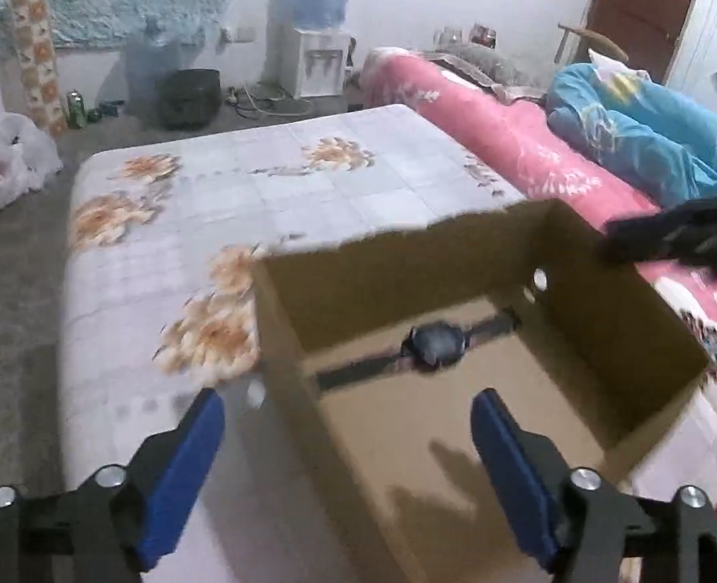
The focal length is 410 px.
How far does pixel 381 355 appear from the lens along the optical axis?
13.44 inches

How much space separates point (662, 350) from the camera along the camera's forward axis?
0.922ft

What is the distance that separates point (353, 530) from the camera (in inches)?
7.75

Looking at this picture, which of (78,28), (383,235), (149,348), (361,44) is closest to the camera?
(383,235)

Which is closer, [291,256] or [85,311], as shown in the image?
[291,256]

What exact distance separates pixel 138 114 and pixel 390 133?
60.28 inches

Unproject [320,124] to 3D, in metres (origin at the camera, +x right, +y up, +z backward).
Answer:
(-0.063, 0.285, -0.652)

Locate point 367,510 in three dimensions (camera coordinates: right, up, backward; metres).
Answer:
(0.005, -0.097, -0.162)

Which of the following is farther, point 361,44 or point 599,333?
point 361,44

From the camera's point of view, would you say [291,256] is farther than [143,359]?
No

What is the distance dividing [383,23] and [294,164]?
6.006ft

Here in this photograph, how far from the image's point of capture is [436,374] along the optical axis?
33.8 centimetres

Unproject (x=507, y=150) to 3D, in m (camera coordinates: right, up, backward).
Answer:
(0.244, 0.229, -0.609)

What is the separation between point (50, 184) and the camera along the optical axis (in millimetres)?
1167

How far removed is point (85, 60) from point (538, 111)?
1.867 meters

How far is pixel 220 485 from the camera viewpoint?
0.816 feet

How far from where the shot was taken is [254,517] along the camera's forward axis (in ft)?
0.783

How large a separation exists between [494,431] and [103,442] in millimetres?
281

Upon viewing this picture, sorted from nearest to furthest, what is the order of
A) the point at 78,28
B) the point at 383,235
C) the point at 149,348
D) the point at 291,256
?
the point at 291,256, the point at 383,235, the point at 149,348, the point at 78,28

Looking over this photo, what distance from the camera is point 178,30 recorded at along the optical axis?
147.3cm

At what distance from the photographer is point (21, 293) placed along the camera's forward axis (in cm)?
84.5

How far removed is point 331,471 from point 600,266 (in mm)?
297

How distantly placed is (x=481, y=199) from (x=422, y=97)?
337 mm
